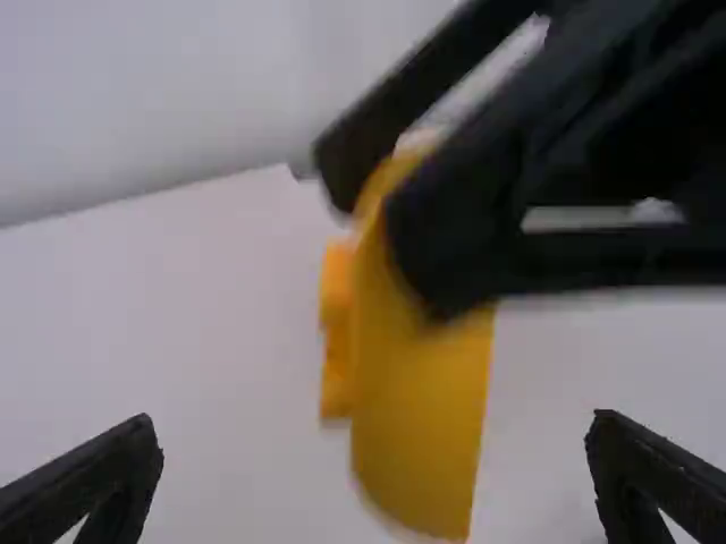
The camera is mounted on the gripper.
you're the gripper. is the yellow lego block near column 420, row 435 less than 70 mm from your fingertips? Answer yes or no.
Yes.
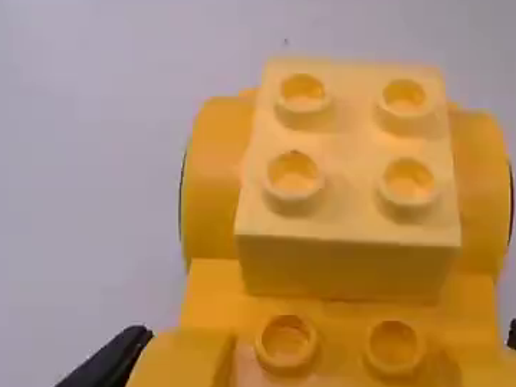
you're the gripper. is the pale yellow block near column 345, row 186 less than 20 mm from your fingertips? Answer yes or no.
No.
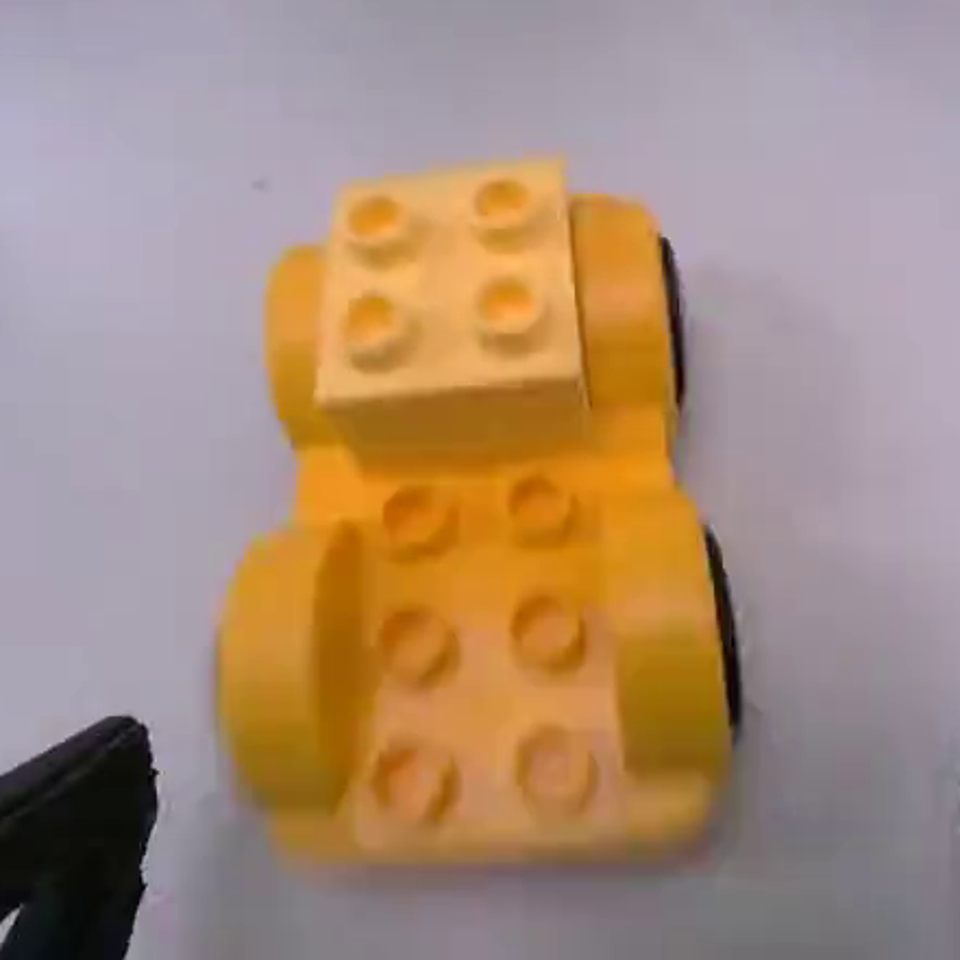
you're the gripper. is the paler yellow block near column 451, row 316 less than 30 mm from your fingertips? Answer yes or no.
No.
